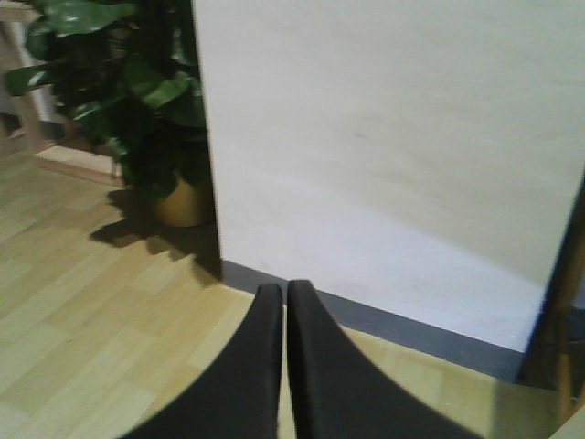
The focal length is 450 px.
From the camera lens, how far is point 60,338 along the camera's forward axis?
1360mm

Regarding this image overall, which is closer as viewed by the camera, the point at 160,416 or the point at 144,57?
the point at 160,416

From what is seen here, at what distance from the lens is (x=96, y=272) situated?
1633 mm

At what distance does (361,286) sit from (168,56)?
916 millimetres

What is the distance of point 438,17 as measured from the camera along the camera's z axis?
88.9 centimetres

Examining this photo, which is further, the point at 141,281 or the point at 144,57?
the point at 141,281

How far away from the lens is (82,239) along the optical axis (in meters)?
1.813

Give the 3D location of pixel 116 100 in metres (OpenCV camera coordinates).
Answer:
(-0.520, -0.316, 1.424)

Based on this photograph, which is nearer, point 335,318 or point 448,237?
point 448,237

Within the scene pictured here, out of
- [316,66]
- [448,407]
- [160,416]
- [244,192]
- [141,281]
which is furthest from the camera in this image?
[141,281]

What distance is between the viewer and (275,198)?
1285 millimetres

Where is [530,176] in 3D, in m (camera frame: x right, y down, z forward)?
(0.512, -0.052, 0.947)

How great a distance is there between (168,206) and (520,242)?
4.062 feet

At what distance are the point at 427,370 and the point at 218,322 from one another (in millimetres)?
618

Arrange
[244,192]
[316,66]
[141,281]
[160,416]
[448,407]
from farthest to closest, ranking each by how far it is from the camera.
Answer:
[141,281] → [244,192] → [448,407] → [316,66] → [160,416]

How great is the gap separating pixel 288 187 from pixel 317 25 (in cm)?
42.9

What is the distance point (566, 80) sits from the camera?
33.13 inches

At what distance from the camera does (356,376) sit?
76mm

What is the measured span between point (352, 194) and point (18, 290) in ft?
3.904

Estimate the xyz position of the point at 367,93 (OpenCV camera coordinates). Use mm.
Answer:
(190, -241, 1020)

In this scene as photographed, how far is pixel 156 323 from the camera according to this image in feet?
4.626

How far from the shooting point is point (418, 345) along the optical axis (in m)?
1.307

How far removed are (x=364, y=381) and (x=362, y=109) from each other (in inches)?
39.84
